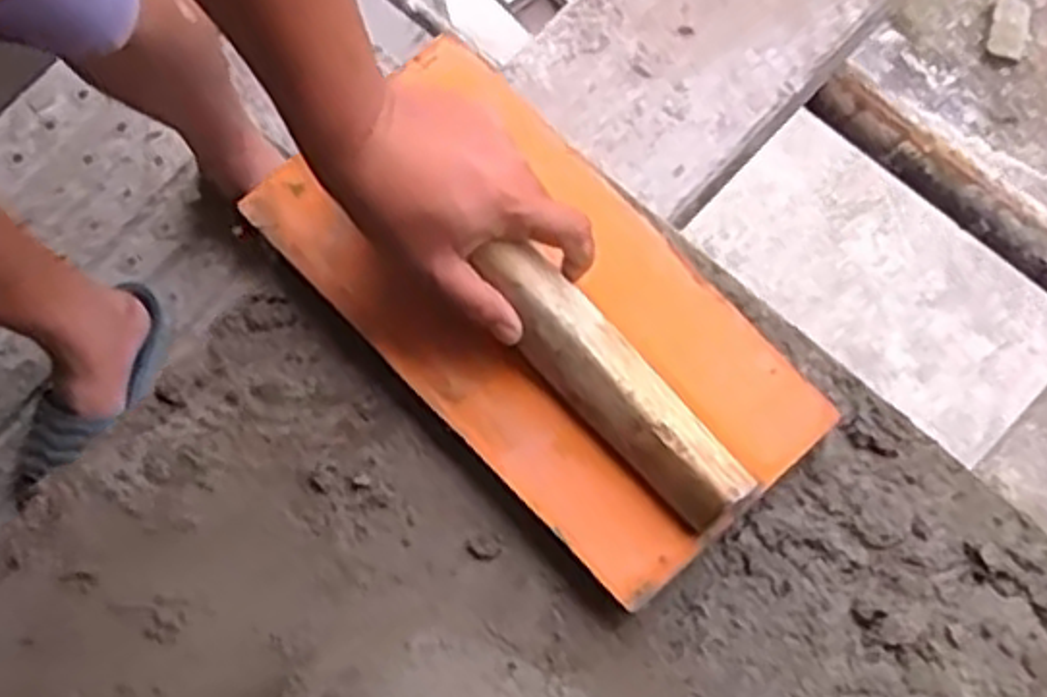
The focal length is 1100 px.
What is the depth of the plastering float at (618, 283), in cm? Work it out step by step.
Opposite edges: (292, 157), (687, 564)
Real size ≈ 31.3 cm
Apparent size = sqrt((687 - 292)^2 + (564 - 157)^2) = 567 px
Distance = focal length * real size / apparent size = 1100 * 31.3 / 567 = 60.7 cm
